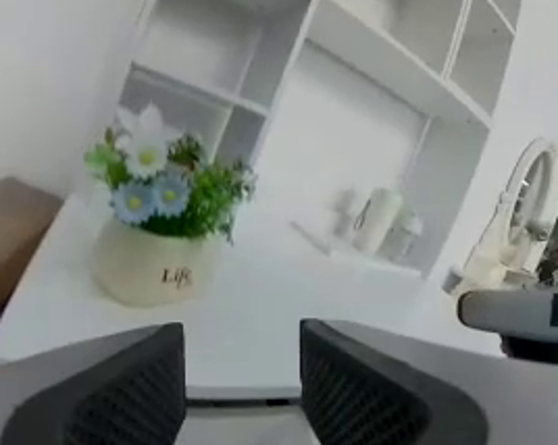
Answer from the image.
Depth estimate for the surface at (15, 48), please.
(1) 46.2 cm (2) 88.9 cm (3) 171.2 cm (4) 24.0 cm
(1)
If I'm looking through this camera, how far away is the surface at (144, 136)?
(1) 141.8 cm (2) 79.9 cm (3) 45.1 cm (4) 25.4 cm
(4)
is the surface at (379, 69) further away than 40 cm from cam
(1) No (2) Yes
(2)
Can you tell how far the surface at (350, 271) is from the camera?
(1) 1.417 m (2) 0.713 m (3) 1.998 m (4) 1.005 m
(2)
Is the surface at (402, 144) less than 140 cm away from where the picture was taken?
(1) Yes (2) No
(1)
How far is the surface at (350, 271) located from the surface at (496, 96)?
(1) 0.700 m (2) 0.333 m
(1)
